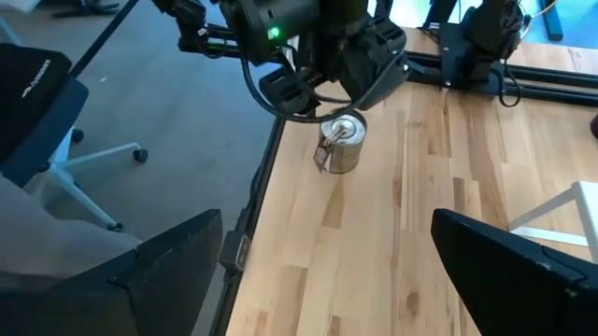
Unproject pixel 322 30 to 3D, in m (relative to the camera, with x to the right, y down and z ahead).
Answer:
(0.017, -0.135, 0.294)

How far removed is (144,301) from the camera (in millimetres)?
62

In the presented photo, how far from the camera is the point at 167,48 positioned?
2012 millimetres

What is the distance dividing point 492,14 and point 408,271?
1.444 feet

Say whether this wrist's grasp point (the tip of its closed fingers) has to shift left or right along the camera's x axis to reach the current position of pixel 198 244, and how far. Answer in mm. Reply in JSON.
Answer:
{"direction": "left", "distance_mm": 41}

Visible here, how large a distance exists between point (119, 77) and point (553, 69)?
212.3cm

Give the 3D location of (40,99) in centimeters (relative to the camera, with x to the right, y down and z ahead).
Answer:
(-84.6, -22.2, 95.7)

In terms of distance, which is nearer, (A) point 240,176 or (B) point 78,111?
(B) point 78,111

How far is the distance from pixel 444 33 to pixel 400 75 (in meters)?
0.51

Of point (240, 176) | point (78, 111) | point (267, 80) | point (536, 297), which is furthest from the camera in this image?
point (240, 176)

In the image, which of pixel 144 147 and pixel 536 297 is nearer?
pixel 536 297

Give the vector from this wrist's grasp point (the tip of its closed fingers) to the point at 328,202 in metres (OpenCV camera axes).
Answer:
(0.029, 0.038, 0.405)

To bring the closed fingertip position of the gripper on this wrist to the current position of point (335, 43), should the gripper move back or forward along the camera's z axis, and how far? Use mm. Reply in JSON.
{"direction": "forward", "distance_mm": 191}

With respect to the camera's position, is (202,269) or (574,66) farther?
(574,66)

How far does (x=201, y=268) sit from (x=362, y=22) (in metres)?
0.28

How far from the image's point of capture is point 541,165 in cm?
55.0

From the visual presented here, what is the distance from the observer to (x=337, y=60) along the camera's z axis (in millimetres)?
315

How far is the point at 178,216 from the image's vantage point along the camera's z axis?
140.8 centimetres

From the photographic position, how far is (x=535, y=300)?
0.07 metres

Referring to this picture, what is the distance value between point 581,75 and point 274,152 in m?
0.68

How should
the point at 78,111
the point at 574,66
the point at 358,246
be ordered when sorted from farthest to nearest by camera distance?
the point at 78,111, the point at 574,66, the point at 358,246

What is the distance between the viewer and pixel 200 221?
0.303ft

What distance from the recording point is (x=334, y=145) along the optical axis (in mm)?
471

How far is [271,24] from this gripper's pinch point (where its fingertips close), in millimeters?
189

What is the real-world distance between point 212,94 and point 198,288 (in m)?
1.84

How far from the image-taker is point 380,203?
0.51m

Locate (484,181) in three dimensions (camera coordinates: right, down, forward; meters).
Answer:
(0.319, 0.023, 0.535)
